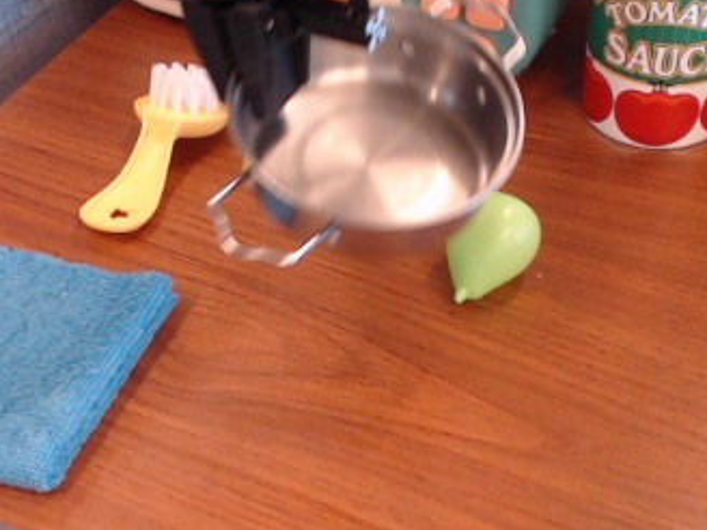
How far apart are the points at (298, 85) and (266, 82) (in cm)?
2.3
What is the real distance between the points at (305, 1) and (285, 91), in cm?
3.3
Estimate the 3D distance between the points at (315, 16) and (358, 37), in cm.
1.6
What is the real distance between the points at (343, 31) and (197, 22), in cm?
5.3
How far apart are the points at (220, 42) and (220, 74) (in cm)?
1.1
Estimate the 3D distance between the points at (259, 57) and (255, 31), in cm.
1.0
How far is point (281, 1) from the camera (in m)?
0.412
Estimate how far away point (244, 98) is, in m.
0.458
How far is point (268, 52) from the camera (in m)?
0.420
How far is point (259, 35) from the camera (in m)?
0.416
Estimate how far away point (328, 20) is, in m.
0.409
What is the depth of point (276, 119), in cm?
44.5
